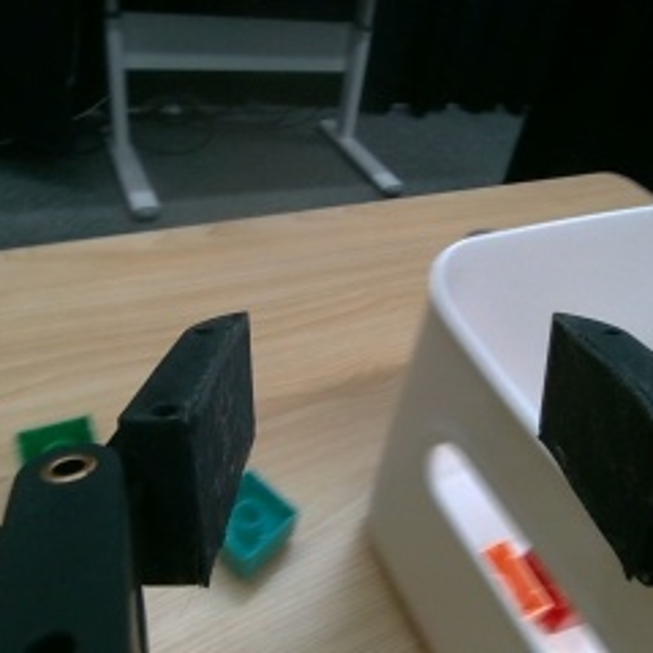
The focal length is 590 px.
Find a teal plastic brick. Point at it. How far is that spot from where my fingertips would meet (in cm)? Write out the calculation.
Where the fingertips would meet: at (393, 366), depth ≈ 11.4 cm
Teal plastic brick: at (265, 515), depth ≈ 25.9 cm
Forward = object depth − fingertip depth = 25.9 − 11.4 = 14.5 cm
Right of the fingertips ≈ -4.4 cm
Down from the fingertips ≈ 7.5 cm
Total distance = √(forward² + right² + down²) = √(14.5² + (-4.4)² + 7.5²) = 16.9 cm
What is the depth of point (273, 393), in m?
0.33
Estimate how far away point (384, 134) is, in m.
2.22
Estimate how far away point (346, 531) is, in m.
0.28
